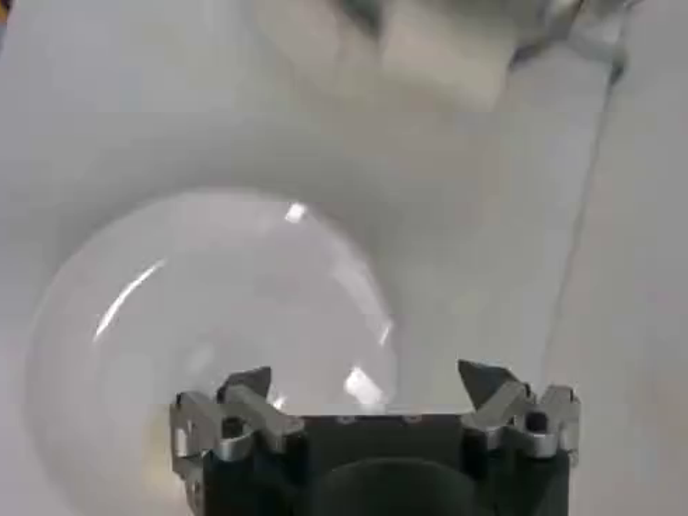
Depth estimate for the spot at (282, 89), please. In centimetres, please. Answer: That's 42.6 cm.
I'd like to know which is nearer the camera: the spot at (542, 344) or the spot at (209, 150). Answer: Going with the spot at (209, 150).
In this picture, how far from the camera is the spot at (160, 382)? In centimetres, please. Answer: Around 39.5 cm.
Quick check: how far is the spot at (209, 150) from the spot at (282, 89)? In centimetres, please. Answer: Around 9.0 cm, point to point.
